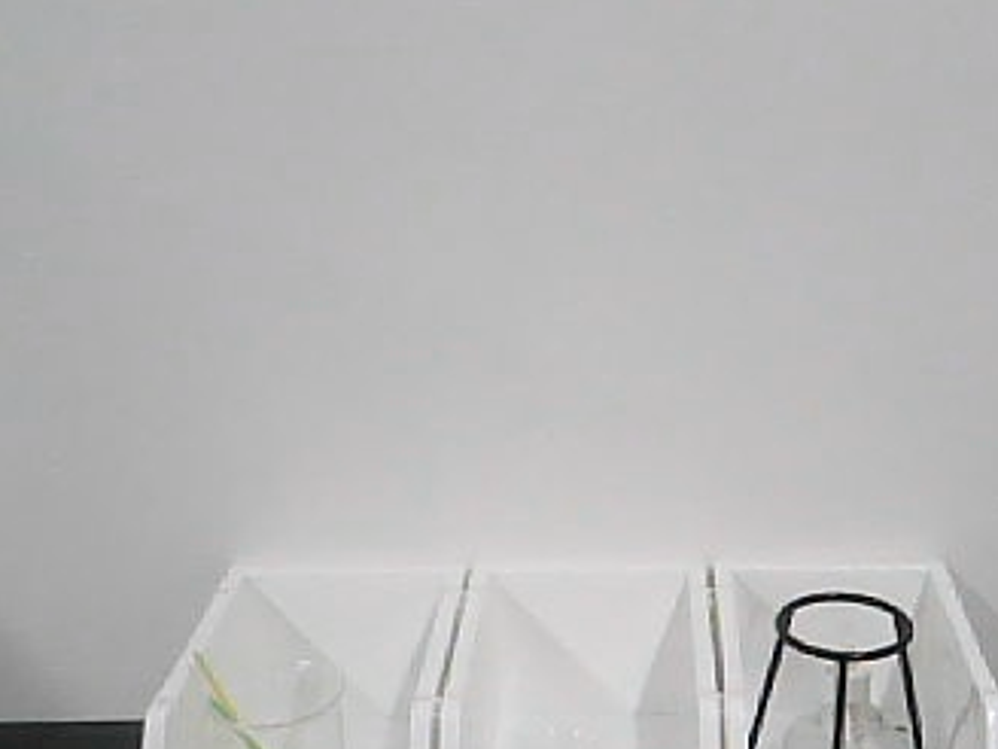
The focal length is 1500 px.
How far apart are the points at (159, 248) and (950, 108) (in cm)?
48.0
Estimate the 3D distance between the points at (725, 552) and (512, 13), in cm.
35.5
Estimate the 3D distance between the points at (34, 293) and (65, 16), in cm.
16.5
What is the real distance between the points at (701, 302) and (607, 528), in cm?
16.1
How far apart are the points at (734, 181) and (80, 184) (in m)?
0.389
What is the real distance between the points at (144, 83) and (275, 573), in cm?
30.6
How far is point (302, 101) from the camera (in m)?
0.868
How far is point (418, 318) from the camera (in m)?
0.918
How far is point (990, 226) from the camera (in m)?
0.905
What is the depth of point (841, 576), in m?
0.985
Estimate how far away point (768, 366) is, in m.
0.939
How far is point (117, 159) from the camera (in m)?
0.883
